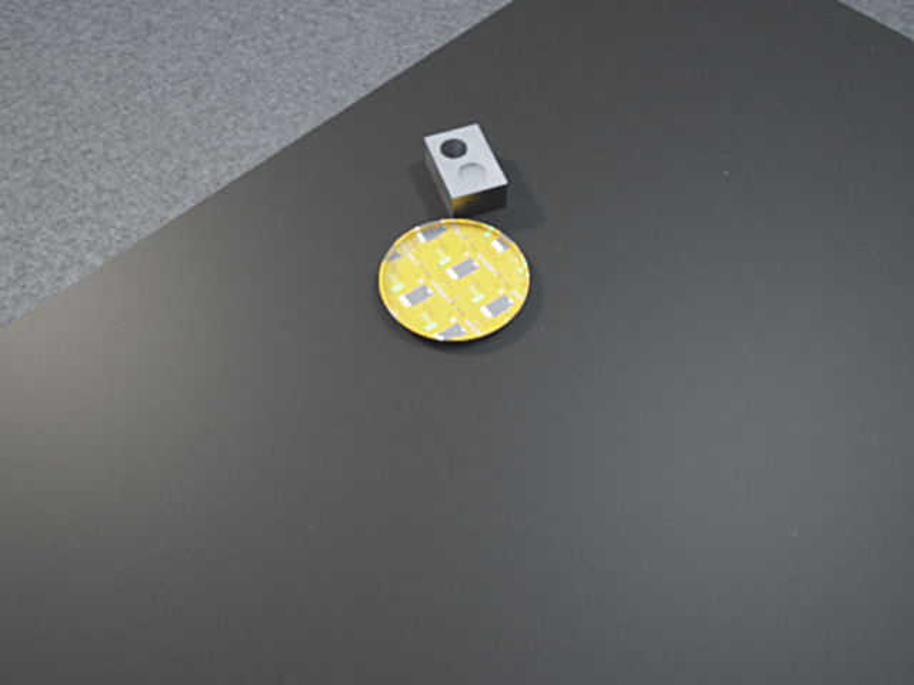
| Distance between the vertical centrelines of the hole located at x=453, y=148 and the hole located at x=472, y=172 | 36 mm |
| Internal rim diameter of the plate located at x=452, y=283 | 128 mm |
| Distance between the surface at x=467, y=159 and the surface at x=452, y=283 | 126 mm |
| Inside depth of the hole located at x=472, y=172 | 3 mm |
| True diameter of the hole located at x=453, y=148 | 27 mm |
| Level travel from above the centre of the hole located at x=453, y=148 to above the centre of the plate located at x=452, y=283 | 135 mm |
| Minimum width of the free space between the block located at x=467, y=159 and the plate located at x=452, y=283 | 7 mm |
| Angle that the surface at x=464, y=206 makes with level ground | 90° |
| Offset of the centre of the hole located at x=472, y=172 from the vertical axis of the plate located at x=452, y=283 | 105 mm |
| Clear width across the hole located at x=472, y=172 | 27 mm |
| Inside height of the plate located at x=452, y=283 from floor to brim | 9 mm |
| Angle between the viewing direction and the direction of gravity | 32° |
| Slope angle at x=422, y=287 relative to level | 0° |
